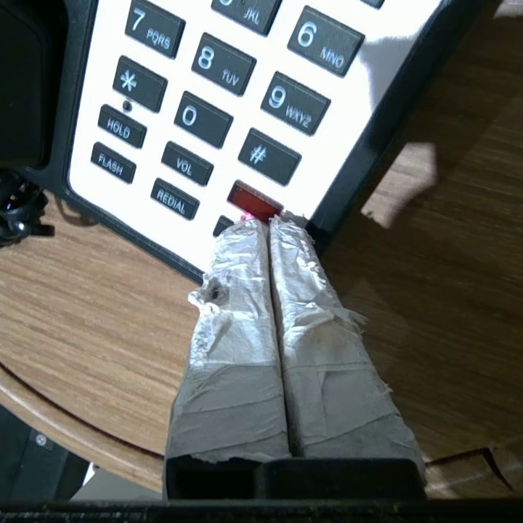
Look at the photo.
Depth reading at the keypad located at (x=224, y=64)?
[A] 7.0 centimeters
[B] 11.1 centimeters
[B] 11.1 centimeters

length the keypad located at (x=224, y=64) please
1.4 centimeters

